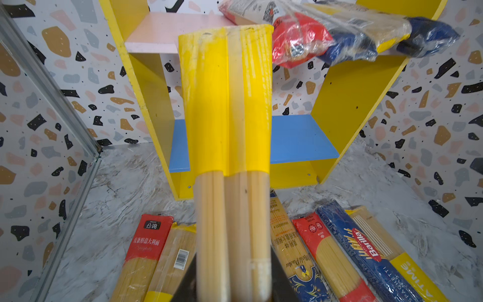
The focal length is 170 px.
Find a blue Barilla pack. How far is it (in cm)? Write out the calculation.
Pixel: (390, 283)
Edge pixels: (357, 265), (376, 249)
Size in the image = √((376 − 357)² + (265 − 249)²) = 25 px
Actual size ≈ 6.2 cm
Distance from the camera = focal length × actual size ÷ size in the image = 170 × 6.2 ÷ 25 = 42.2 cm
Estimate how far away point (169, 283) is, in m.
0.355
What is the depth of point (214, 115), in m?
0.073
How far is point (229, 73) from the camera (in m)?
0.077
